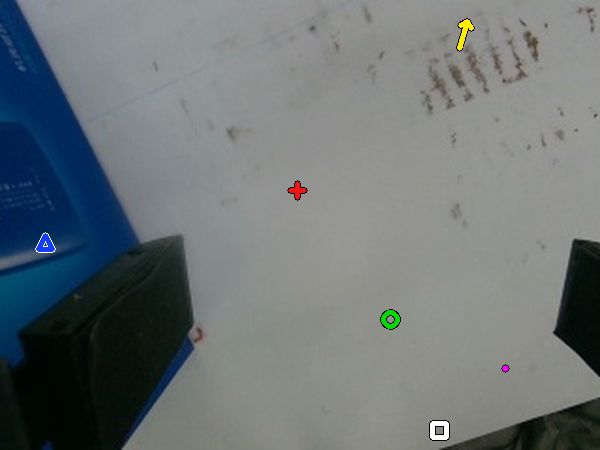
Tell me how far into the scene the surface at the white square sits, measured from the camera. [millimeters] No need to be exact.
283
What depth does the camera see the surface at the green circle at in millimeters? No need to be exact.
267
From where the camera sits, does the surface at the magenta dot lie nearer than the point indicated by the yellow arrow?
no
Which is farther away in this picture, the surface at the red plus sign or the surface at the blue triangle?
surface at the red plus sign
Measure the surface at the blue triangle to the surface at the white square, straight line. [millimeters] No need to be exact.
271
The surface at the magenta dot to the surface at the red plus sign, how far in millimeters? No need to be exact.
187
